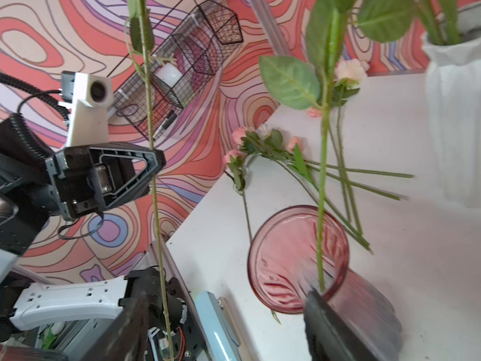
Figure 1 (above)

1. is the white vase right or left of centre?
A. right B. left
A
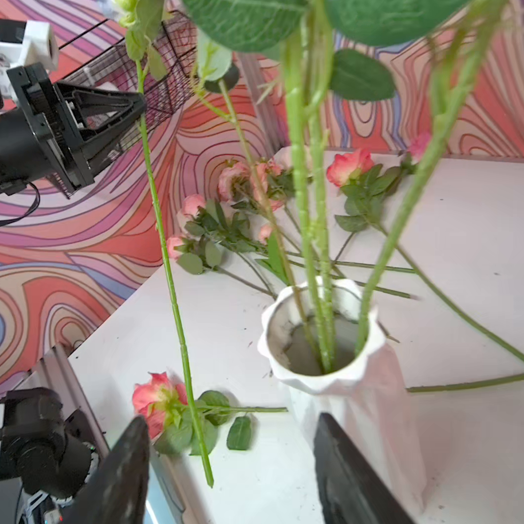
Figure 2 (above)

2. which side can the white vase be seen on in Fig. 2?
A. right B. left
A
